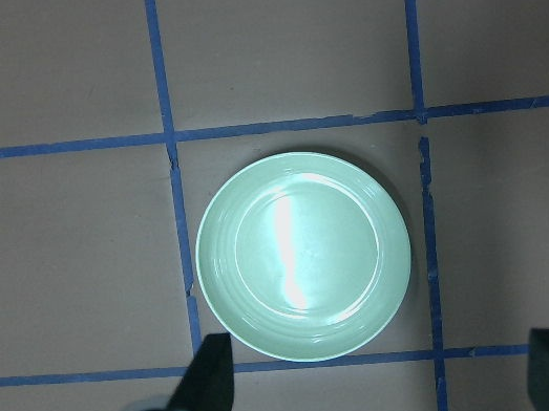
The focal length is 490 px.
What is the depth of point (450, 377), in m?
0.493
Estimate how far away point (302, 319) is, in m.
0.486
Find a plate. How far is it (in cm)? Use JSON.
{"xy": [305, 256], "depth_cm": 47.9}
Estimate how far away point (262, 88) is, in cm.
46.3
